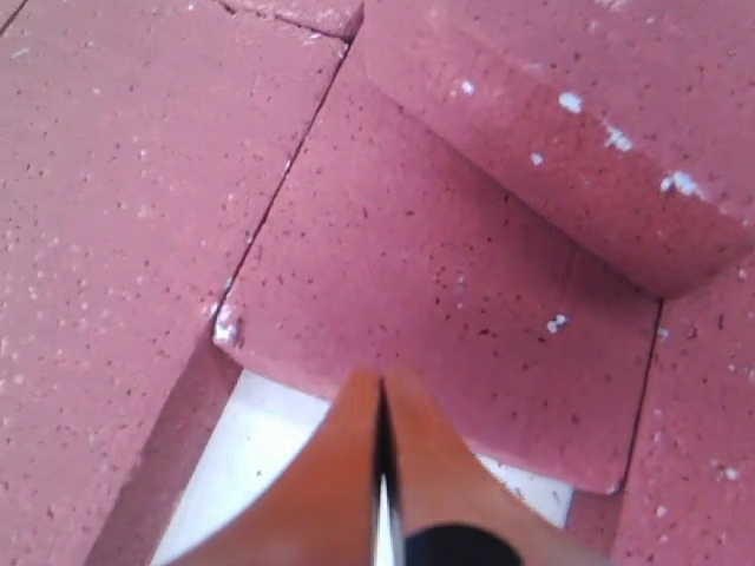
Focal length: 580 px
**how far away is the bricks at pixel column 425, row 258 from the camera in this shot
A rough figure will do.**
The camera is 0.17 m from the bricks at pixel column 425, row 258.

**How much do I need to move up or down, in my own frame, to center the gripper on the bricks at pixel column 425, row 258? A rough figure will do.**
Offset is 0.01 m up.

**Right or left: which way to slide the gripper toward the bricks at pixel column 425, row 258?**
Should be right.

